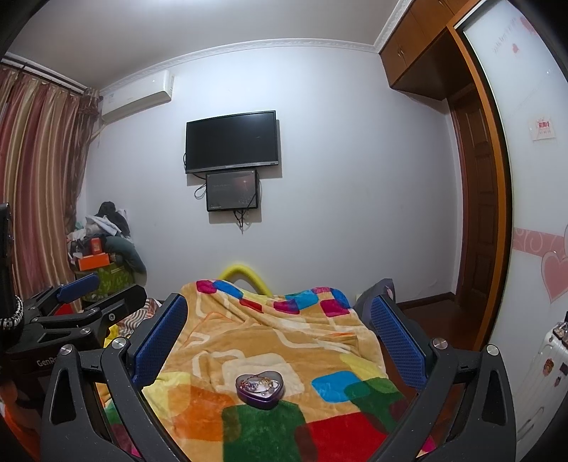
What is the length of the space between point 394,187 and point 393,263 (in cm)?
63.7

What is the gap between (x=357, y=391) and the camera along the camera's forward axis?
0.350m

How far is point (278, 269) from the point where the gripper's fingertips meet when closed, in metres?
1.583

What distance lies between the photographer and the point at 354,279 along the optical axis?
1.687 metres

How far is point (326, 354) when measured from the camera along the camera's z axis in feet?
1.666

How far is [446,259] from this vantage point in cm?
164.9

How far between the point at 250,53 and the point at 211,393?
7.487 feet

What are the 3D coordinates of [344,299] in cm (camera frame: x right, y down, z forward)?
(30.3, 28.7, 91.8)

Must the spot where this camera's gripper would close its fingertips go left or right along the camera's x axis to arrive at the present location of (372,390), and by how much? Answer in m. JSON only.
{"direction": "right", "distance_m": 0.204}

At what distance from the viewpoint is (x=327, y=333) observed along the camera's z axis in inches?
28.05

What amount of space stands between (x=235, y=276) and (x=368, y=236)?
1.098m

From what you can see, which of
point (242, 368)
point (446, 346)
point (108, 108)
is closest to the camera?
point (446, 346)

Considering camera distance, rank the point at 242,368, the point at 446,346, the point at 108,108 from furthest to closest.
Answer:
the point at 108,108 → the point at 242,368 → the point at 446,346

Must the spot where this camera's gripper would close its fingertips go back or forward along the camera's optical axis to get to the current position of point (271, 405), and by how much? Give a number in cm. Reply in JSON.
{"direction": "forward", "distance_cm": 19.7}

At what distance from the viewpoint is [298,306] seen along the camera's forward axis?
3.110 feet

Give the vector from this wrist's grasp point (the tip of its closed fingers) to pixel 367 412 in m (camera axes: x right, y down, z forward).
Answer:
(0.169, 0.293, 0.152)

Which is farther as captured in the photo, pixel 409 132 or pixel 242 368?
pixel 409 132

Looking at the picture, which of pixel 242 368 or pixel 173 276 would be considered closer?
pixel 242 368

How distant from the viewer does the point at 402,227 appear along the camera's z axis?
5.333ft

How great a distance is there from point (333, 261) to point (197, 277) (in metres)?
1.114

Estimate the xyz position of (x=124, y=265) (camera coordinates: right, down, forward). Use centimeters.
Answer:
(-133.5, 26.6, 158.0)

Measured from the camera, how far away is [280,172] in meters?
1.608

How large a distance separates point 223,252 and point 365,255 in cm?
113.3

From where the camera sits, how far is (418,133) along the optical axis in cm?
151.8

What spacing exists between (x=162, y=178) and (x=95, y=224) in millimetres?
742

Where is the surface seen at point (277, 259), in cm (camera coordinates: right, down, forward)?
(0.9, 18.7, 168.6)

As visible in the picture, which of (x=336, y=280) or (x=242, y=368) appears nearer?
(x=242, y=368)
